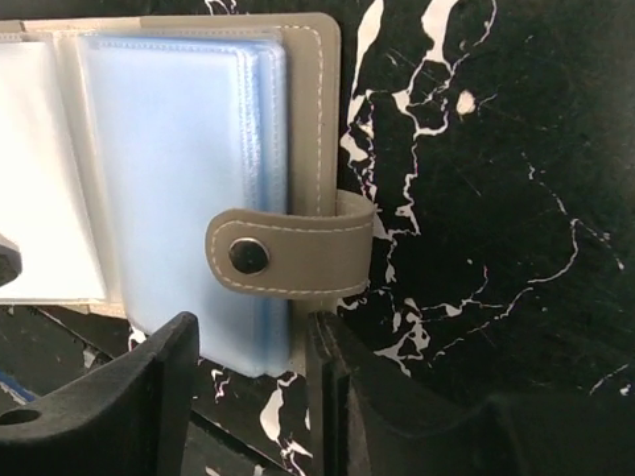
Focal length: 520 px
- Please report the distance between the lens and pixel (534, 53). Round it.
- Approximately 11 cm.
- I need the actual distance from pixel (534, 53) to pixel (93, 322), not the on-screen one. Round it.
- Approximately 19 cm.
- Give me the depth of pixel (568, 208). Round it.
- Approximately 11 cm.
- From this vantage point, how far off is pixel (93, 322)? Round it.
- Approximately 21 cm.
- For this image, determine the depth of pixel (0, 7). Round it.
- Approximately 17 cm.
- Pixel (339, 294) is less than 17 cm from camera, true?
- Yes.
